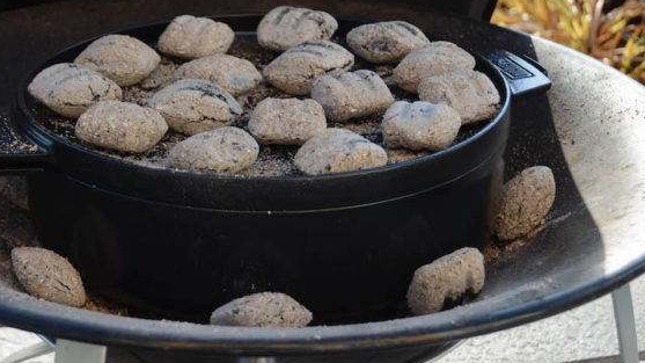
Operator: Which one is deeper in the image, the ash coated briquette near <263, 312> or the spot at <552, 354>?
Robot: the spot at <552, 354>
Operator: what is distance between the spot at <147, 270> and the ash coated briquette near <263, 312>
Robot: about 3 in
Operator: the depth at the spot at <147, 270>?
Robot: about 36 in
